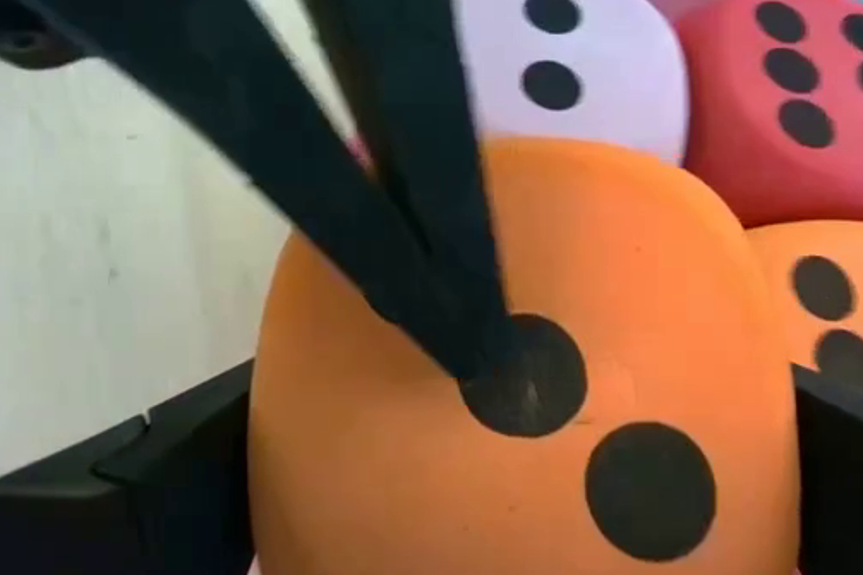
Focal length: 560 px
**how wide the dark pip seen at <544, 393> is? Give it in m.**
Best guess: 0.015 meters.

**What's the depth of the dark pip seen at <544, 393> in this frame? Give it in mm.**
Close to 76 millimeters.

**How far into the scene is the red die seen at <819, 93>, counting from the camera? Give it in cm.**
16.1 centimeters, roughly.

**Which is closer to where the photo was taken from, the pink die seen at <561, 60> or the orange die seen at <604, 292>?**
I'd say the orange die.

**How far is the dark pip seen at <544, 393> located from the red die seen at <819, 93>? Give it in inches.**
Straight line: 5.6 inches.

